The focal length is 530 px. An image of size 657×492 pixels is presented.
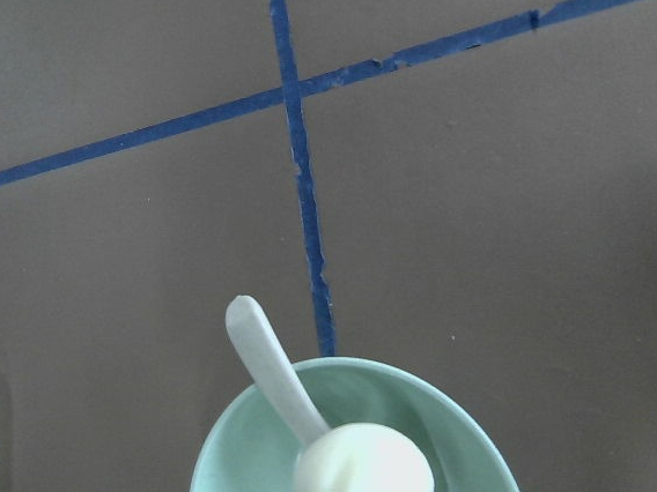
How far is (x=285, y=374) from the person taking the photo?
0.715 ft

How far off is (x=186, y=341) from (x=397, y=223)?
0.446ft

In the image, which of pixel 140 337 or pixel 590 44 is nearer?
pixel 590 44

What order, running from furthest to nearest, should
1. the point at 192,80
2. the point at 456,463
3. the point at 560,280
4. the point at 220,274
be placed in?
the point at 192,80 > the point at 220,274 > the point at 560,280 > the point at 456,463

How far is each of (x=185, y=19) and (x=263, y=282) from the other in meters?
0.171

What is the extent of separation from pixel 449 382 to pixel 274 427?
8.5cm

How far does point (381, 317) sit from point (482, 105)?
11.7cm

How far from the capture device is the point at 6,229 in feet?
1.157

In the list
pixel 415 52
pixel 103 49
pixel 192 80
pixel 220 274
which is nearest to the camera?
pixel 415 52

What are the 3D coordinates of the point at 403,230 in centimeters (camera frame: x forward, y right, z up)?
(27.2, 3.8, 0.8)

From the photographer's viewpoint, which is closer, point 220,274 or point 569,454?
point 569,454

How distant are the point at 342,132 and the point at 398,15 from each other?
0.068m

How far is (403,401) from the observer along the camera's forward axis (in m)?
0.223

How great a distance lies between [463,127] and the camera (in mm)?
268

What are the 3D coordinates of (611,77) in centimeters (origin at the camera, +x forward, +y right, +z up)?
(25.0, 13.1, 7.8)

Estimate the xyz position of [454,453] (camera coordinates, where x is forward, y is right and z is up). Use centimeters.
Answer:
(22.1, 5.2, -8.6)

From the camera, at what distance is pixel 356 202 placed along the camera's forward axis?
11.06 inches

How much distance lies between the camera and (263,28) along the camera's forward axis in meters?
0.310

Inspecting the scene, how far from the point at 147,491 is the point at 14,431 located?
0.339 ft

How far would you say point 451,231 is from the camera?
264 millimetres

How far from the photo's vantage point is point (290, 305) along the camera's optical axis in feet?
0.936

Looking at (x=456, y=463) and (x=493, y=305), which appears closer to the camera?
(x=456, y=463)

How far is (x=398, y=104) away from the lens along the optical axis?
280mm
